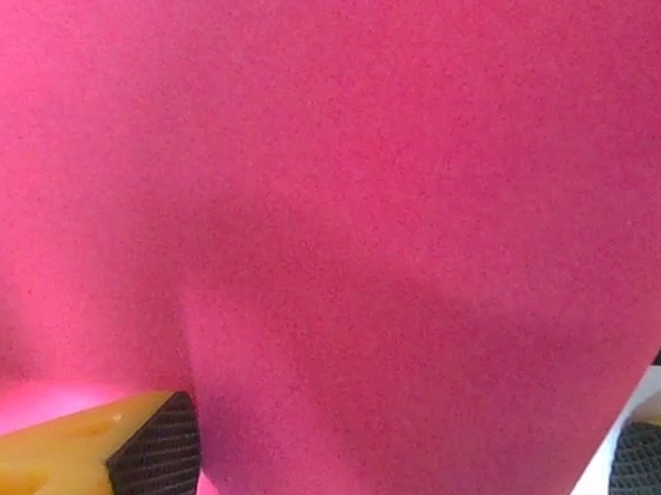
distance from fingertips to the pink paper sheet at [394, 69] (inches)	2.0
